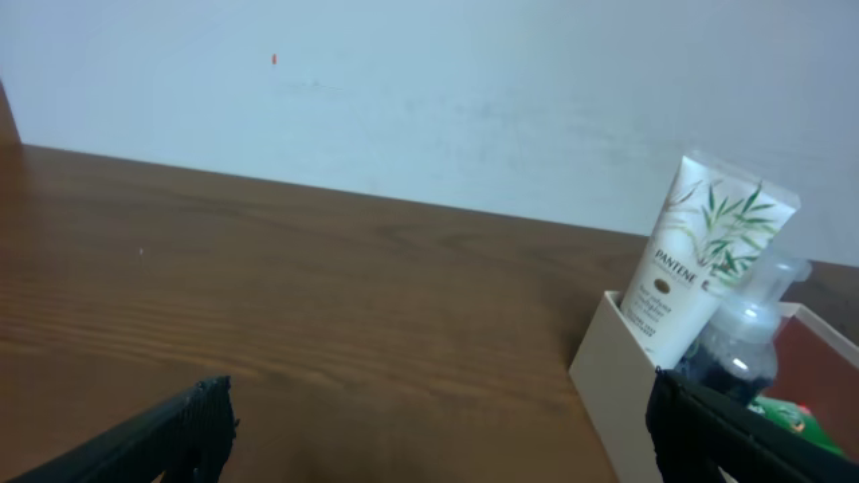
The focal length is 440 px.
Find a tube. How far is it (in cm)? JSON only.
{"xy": [729, 209], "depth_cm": 25.6}
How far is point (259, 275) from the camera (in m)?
0.435
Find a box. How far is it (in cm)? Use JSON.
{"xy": [612, 369], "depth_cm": 32.1}
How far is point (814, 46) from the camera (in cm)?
52.5
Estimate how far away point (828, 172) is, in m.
0.608
